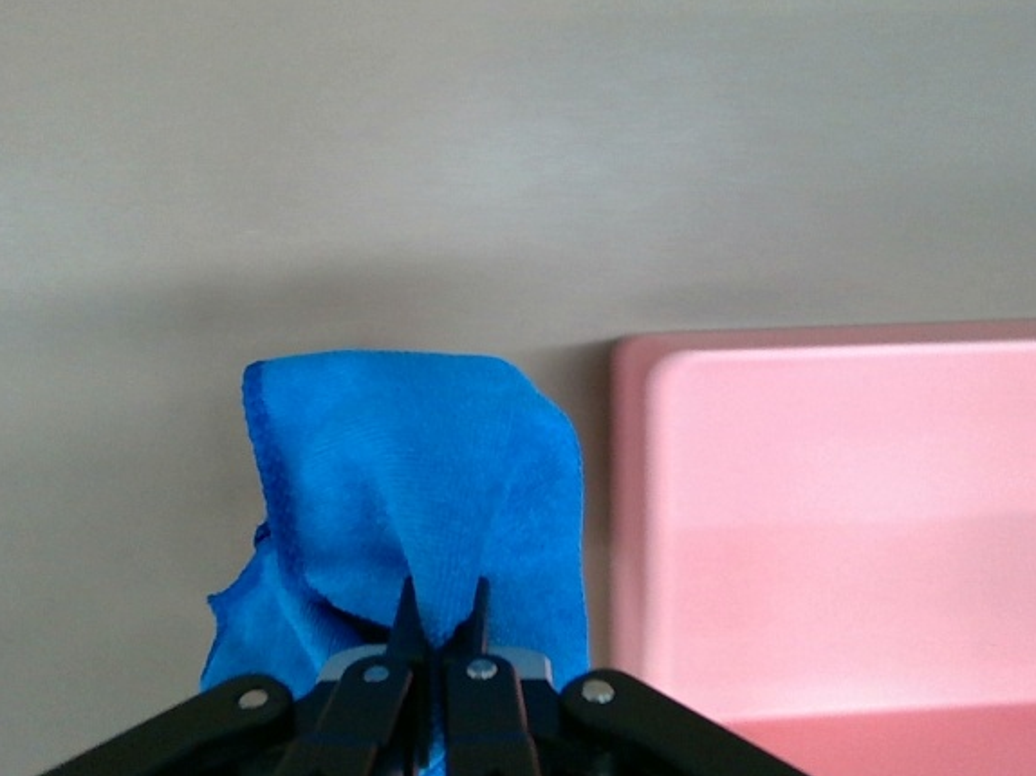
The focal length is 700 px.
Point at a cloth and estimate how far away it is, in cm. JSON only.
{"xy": [428, 466], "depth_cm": 15.8}
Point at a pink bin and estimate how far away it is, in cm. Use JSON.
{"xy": [838, 518], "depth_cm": 37.7}
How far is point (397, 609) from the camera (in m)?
0.144
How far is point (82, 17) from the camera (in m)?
0.314
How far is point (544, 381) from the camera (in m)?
0.356
